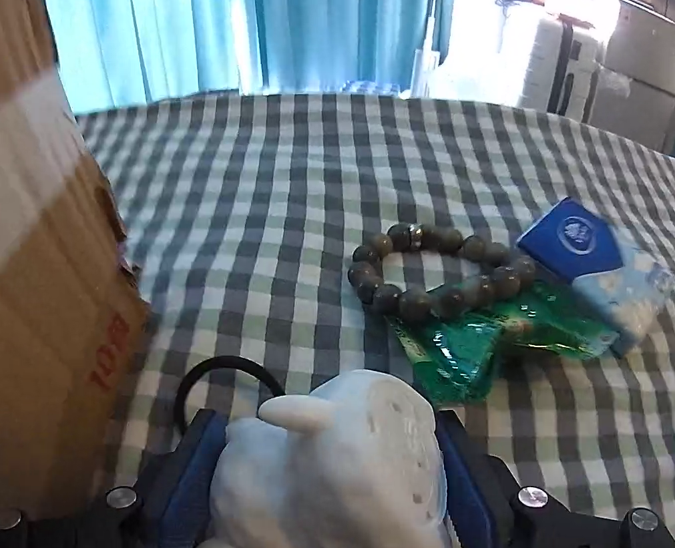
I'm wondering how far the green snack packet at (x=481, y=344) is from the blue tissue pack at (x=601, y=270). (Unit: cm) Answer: 7.2 centimetres.
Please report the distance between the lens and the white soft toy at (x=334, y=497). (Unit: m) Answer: 0.073 metres.
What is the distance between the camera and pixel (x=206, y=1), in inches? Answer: 50.4 inches.
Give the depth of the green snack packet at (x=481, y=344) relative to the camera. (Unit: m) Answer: 0.118 metres.
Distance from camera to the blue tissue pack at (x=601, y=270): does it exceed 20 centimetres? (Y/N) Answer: N.
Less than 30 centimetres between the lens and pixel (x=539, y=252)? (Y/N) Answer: Y.
